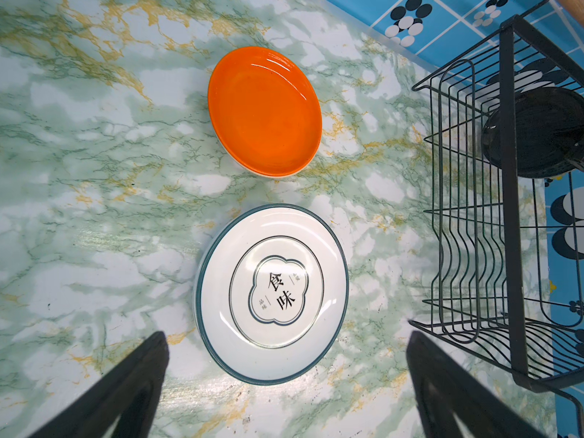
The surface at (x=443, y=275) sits 18 inches from the camera.
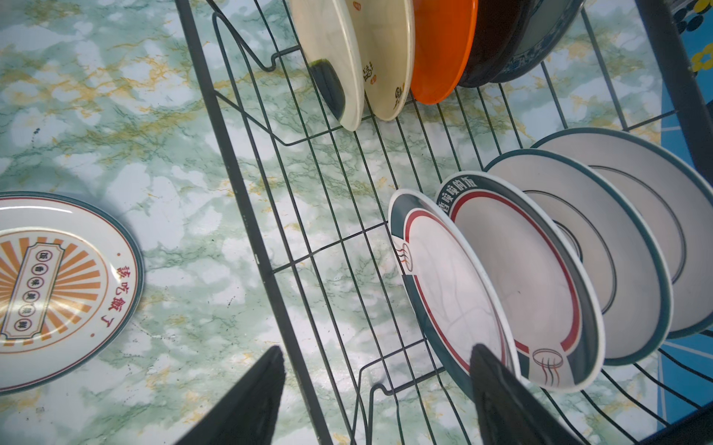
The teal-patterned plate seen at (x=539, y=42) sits 9 inches from the camera.
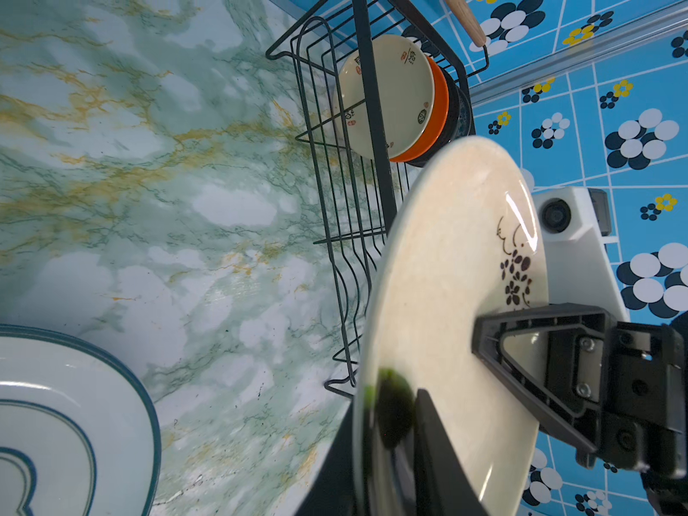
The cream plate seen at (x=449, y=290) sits 4 inches from the camera.
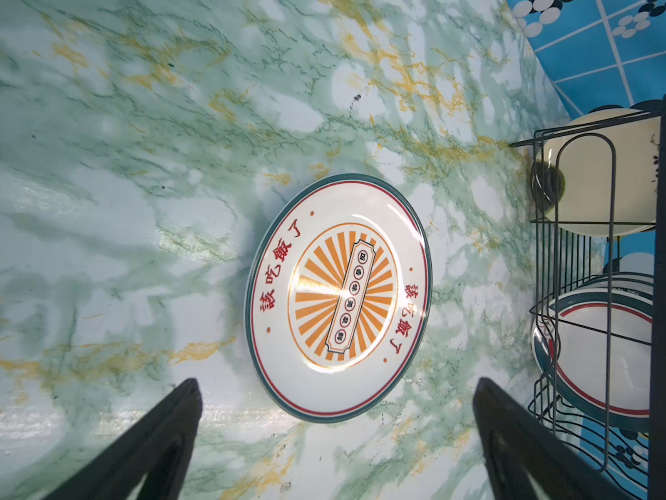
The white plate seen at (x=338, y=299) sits 9 inches from the camera.
